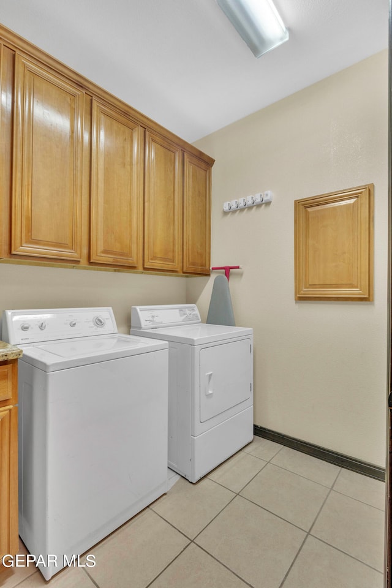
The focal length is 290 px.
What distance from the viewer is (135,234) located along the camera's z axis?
6.96ft

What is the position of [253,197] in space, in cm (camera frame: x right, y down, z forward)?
(49, -81, 243)

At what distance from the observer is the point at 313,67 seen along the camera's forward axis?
6.49 feet

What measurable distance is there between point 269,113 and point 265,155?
13.4 inches

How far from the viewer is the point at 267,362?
237 cm

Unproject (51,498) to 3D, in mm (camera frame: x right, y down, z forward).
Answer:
(-602, 856, 1208)

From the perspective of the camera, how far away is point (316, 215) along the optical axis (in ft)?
6.93

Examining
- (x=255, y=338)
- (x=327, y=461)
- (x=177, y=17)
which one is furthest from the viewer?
(x=255, y=338)

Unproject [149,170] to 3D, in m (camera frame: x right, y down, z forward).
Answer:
(-0.36, -0.95, 2.22)

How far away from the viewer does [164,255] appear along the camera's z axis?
2.36m

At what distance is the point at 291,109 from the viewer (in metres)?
2.25

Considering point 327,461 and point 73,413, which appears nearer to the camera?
point 73,413

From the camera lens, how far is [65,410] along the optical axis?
48.9 inches

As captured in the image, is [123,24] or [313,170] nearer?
[123,24]

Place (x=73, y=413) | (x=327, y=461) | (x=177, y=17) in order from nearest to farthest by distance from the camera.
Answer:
(x=73, y=413) → (x=177, y=17) → (x=327, y=461)

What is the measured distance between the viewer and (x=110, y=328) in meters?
2.05

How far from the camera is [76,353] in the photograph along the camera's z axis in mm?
1384

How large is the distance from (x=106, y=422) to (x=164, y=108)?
2.37m

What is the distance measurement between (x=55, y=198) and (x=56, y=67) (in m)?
0.73

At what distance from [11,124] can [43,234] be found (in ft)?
1.86

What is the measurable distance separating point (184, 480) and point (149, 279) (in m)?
1.57

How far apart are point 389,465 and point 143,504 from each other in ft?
4.46
